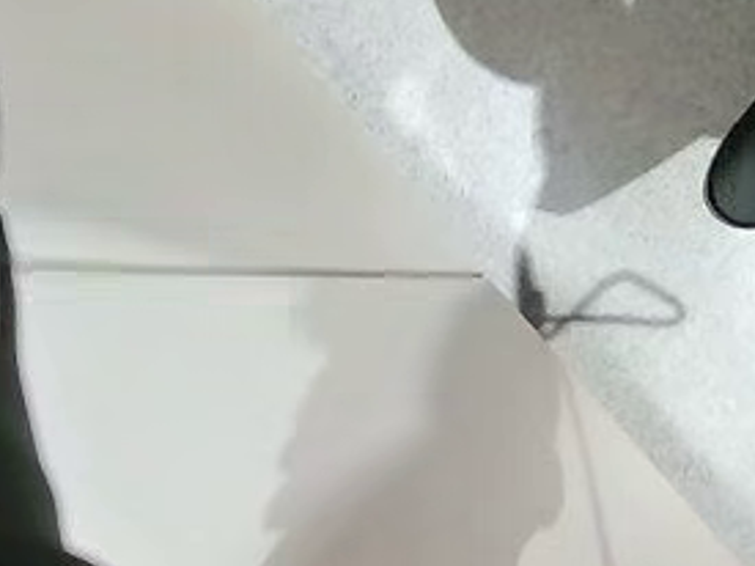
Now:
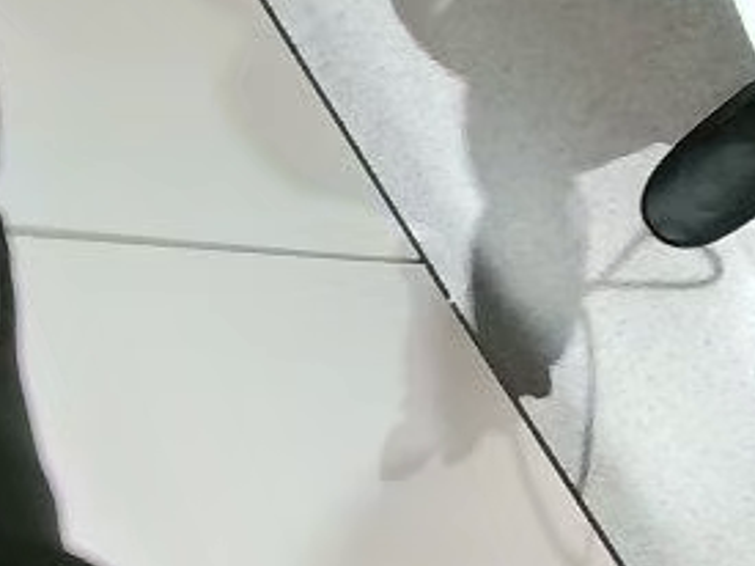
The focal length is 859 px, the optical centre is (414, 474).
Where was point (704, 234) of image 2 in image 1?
out of view
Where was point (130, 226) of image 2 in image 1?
[248, 250]
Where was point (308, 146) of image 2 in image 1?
[365, 169]
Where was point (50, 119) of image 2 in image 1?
[156, 150]
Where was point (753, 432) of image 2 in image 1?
out of view
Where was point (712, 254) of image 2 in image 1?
out of view
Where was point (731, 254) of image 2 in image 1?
out of view
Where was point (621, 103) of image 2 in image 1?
[661, 87]
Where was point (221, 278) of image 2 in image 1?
[334, 296]
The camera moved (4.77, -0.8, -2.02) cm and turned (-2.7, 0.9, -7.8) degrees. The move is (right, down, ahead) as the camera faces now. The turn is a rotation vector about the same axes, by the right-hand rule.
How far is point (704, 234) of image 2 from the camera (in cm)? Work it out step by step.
Match in image 1: out of view, so can't triangulate
Depth ~ 55.1 cm
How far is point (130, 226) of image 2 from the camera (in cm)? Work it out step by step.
Match in image 1: (248, 250)
Lens distortion: small
Corrected for the turn = (248, 250) rotated by (2.7, -0.9, 7.8) degrees = (267, 184)
Parallax in x = 267 - 130 = 137 px
Pixels from centre = 267 - 414 = -147 px
Depth = (focal length * move right - pixels from centre * move ahead) / parallax = (859 * 4.77 - (-147) * (-2.02)) / 137 = (4097.43 - 296.94) / 137 = 3800.49 / 137 = 27.7 cm
